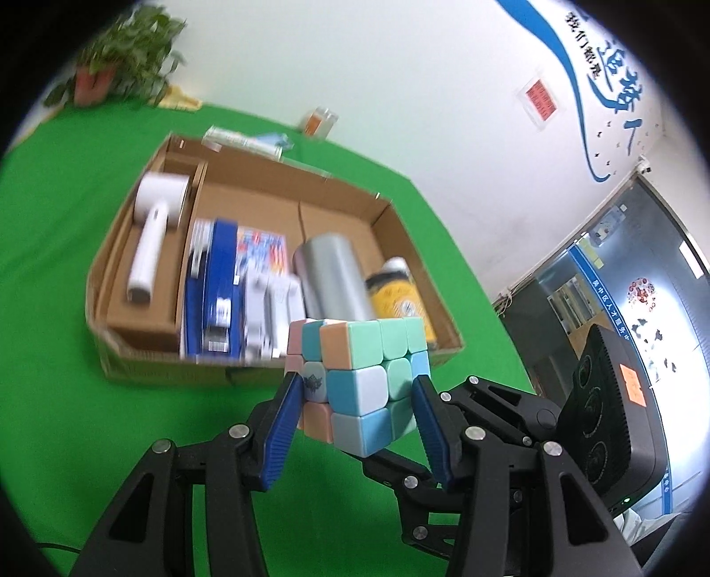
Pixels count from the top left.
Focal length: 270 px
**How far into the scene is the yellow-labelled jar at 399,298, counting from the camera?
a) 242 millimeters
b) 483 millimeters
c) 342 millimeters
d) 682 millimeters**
c) 342 millimeters

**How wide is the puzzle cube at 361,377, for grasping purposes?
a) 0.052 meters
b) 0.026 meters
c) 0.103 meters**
b) 0.026 meters

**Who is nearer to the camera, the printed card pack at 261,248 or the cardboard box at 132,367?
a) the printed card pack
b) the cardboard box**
b) the cardboard box

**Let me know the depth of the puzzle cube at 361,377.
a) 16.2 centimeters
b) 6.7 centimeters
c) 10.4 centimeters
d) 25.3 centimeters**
c) 10.4 centimeters

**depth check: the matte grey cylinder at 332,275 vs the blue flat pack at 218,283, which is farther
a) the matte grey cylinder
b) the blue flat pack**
a) the matte grey cylinder

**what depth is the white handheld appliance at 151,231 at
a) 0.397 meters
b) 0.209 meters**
b) 0.209 meters

